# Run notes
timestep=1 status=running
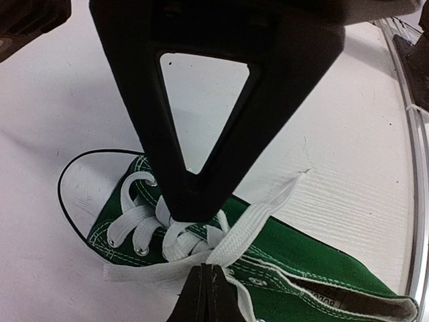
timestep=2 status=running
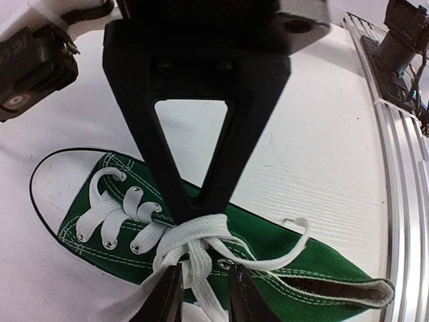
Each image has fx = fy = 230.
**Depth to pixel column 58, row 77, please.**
79 mm

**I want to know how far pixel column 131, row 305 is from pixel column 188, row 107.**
186 mm

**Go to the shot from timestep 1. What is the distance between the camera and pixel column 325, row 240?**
164 mm

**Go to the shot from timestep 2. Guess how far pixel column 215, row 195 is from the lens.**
90 mm

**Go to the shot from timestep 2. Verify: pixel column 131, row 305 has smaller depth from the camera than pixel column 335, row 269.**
no

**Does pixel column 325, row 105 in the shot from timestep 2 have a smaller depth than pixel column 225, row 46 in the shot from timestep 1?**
no

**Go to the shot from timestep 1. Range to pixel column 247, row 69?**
250 mm

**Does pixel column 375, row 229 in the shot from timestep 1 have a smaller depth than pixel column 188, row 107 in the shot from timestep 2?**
yes

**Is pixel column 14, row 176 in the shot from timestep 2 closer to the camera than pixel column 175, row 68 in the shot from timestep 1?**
yes

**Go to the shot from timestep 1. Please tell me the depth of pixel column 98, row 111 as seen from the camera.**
223 mm

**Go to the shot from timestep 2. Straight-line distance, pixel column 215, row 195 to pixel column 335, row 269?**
93 mm

